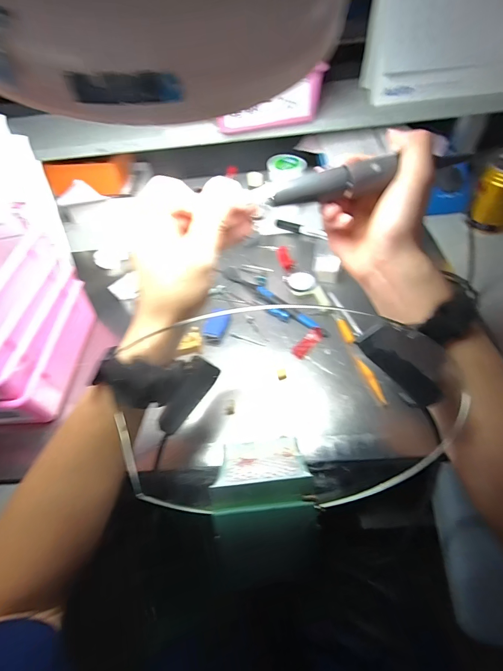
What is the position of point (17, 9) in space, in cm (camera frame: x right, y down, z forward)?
(-8.7, -12.1, 12.1)

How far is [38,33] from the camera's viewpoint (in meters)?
0.13

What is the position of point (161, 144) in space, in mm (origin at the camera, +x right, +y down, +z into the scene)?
(-140, -296, 510)

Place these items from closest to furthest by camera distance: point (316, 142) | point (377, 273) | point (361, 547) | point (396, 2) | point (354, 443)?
point (377, 273)
point (354, 443)
point (361, 547)
point (396, 2)
point (316, 142)

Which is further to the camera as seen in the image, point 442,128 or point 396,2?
point 442,128

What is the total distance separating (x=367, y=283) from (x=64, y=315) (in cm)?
32.9

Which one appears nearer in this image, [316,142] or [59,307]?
[59,307]

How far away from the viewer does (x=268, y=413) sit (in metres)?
0.35

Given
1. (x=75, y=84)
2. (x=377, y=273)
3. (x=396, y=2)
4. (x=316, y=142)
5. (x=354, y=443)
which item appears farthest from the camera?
(x=316, y=142)

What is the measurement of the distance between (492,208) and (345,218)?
14.09 inches

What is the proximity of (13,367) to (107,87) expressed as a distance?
10.65 inches

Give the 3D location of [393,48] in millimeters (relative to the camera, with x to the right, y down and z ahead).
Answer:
(191, -386, 442)

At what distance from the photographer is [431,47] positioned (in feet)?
1.45

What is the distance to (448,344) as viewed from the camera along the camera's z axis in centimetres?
24.9

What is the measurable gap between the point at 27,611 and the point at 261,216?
1.833 feet

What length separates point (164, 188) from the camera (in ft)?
0.81

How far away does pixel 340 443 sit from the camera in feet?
1.07

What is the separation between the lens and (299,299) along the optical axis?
446mm

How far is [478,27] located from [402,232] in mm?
402

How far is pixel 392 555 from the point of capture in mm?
343

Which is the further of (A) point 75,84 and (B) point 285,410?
(B) point 285,410

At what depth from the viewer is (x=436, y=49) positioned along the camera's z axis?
445 millimetres

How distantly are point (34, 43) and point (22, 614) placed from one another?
328mm
